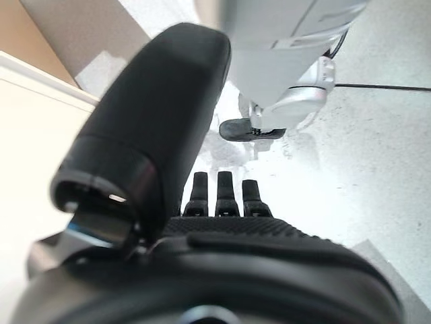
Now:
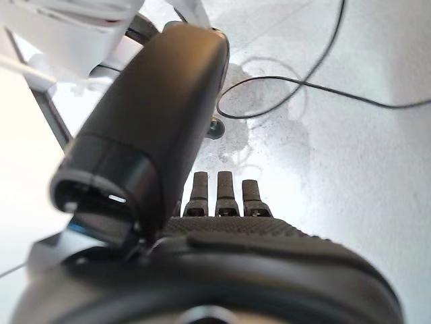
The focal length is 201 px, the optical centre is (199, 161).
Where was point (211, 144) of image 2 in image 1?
[275, 145]
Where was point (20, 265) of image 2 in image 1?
hidden
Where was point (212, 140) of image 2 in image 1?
[275, 141]
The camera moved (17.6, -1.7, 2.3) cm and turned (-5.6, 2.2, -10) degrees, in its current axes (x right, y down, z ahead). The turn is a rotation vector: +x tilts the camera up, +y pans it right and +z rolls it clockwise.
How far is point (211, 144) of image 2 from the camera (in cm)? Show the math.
Same point in image 1: (275, 145)
Lens distortion: small
Without the rotation = (275, 145) rotated by (5.6, -2.2, 10) degrees = (270, 138)
Shift in x = 270 − 211 = 59 px
Pixels from centre = 270 − 199 = 71 px
Depth = (focal length × move right − pixels from centre × move ahead) / shift = (201 × 17.6 − 71 × 2.3) / 59 = (3537.6 − 163.3) / 59 = 3374.3 / 59 = 57.2 cm
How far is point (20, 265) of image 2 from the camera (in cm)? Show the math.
Same point in image 1: hidden, so can't triangulate
Depth by eye ≈ 30.5 cm
